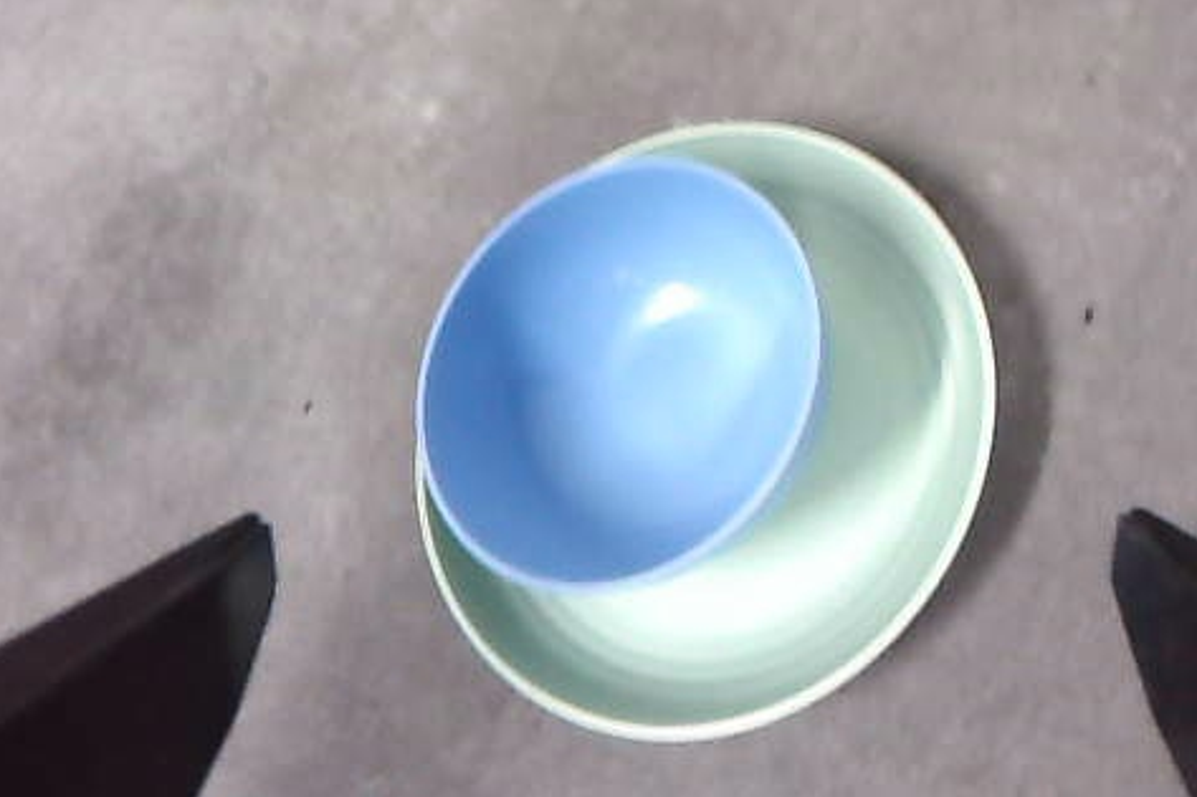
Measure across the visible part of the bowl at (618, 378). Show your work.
Real size ≈ 12.9 cm
Opposite edges: (618, 163), (618, 583)
Apparent size = 583 − 163 = 420 px
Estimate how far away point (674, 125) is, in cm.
43.6
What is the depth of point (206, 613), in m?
0.107
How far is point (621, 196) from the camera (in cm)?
36.9
